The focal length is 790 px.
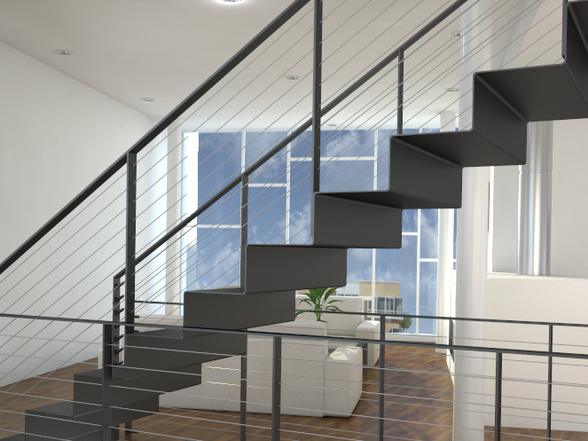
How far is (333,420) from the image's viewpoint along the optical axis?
15.0ft

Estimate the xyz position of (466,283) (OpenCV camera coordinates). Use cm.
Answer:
(84, 31, 390)

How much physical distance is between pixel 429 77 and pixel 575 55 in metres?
4.15

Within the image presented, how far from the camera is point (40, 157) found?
594 centimetres

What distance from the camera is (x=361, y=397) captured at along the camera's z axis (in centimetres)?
533

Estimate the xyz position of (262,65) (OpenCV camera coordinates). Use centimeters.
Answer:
(-24, -118, 608)

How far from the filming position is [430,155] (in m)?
2.83

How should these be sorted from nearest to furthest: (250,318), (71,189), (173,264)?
1. (250,318)
2. (71,189)
3. (173,264)

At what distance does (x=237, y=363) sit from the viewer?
185 inches

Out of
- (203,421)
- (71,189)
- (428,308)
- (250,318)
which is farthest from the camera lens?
(428,308)

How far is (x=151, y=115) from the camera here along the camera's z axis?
831 cm

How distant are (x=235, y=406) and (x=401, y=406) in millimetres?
1089

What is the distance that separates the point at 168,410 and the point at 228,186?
5.68 ft

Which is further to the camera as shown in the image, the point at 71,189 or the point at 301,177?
the point at 301,177

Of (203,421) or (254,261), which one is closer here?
(254,261)

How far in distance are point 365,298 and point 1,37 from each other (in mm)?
5172

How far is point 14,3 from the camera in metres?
4.57

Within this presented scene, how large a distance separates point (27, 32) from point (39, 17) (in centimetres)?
38

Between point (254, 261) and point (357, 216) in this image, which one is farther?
point (357, 216)

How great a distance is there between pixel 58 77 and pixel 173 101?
57.3 inches

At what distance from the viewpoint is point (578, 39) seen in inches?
98.3

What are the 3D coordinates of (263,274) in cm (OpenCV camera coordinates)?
(-11, 19, 273)

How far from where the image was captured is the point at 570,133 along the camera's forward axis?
6299mm
